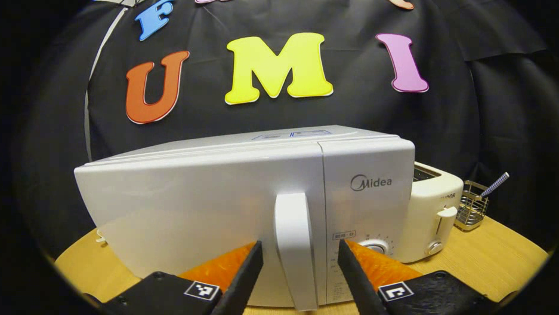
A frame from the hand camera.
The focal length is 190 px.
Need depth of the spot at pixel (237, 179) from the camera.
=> 11.4 centimeters
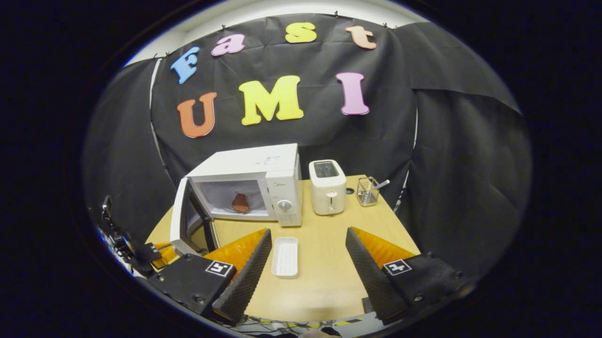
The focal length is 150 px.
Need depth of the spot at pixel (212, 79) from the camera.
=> 61.5 centimeters
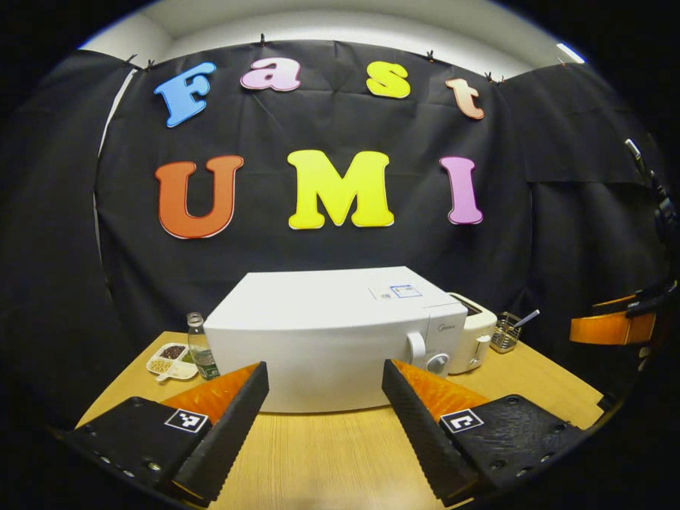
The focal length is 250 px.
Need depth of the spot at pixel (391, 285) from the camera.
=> 42.9 centimeters
